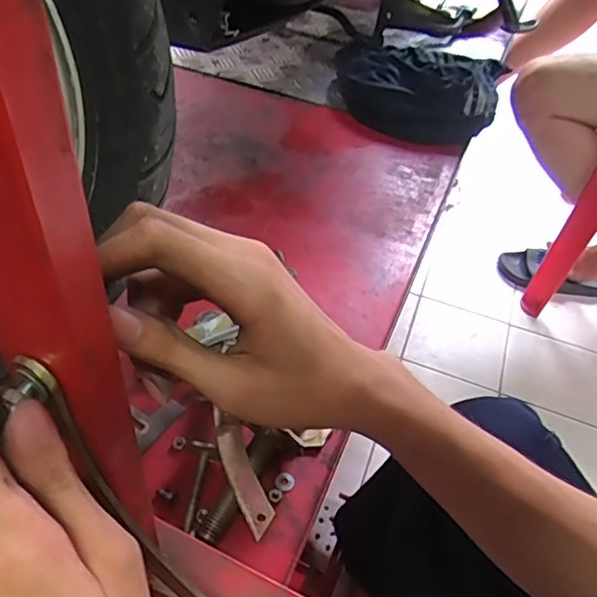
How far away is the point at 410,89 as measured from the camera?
0.814 meters

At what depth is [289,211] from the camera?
665 mm

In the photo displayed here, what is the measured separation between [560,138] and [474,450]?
1.032 metres

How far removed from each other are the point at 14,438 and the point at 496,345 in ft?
3.945

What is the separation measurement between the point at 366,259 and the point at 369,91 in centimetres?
35.2

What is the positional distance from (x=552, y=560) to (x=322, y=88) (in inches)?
30.43

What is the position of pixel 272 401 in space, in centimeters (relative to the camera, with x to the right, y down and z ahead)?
(-1.1, 4.2, 22.7)

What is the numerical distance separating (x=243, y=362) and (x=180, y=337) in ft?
0.089

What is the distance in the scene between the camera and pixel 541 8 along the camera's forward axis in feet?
5.031

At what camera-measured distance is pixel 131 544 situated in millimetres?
182

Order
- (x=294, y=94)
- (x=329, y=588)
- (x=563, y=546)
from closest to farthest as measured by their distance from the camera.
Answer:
(x=563, y=546) < (x=329, y=588) < (x=294, y=94)

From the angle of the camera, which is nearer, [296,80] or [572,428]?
[296,80]

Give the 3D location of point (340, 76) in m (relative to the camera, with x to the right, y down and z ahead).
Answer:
(0.065, -0.350, 0.910)

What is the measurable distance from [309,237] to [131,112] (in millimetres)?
307

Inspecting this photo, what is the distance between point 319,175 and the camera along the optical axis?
73.9 centimetres

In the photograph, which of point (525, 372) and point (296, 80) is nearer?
point (296, 80)

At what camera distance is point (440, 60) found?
85.8cm

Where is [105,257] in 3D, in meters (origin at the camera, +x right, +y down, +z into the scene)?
(-0.068, -0.014, 0.195)

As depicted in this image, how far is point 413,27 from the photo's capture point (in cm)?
106.3

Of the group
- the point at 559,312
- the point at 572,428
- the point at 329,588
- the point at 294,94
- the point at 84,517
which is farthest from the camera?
the point at 559,312

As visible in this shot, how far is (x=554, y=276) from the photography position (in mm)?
1340

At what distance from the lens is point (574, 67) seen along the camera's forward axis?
1.031m

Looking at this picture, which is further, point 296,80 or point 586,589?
point 296,80
